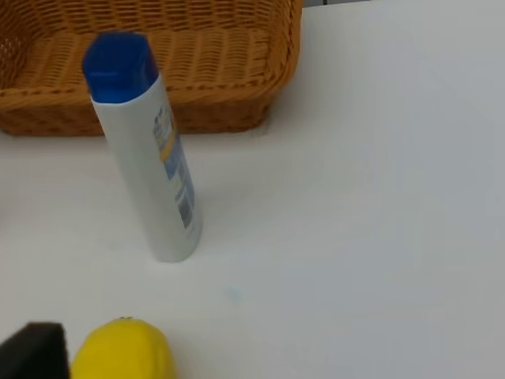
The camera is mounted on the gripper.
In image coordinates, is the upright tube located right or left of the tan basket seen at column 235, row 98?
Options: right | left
left
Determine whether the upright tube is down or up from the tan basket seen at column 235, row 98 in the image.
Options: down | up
down
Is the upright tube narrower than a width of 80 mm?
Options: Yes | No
Yes
